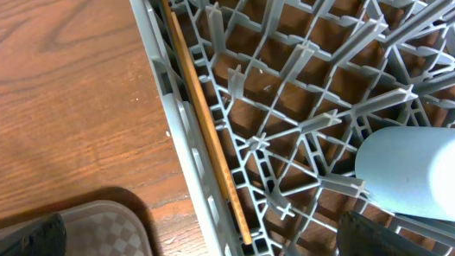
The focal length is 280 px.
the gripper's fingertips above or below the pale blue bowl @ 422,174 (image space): below
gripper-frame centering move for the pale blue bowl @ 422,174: right by 14.5 centimetres; down by 2.6 centimetres
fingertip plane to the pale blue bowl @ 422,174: 8.0 centimetres
